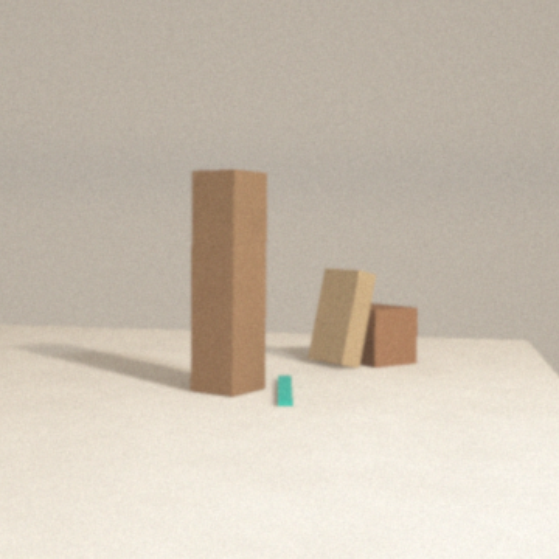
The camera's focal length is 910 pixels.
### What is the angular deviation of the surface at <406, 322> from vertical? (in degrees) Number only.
0

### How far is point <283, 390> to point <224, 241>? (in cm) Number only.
11

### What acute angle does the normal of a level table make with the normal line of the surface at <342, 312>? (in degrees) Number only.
77

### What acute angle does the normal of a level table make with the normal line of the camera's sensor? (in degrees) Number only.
87

